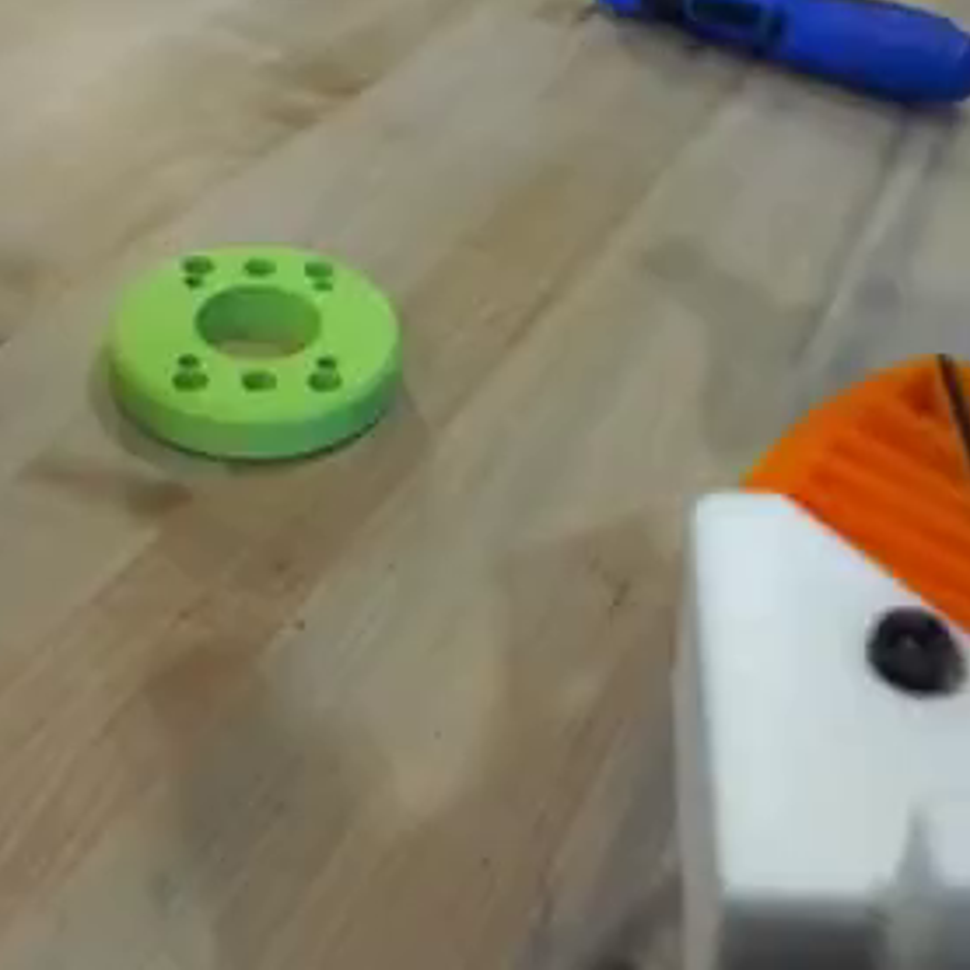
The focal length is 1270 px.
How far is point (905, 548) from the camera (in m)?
0.129
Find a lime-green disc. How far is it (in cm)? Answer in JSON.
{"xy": [257, 327], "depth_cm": 41.3}
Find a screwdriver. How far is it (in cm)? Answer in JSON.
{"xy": [887, 47], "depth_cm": 63.6}
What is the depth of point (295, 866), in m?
0.284
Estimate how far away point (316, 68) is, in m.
0.576
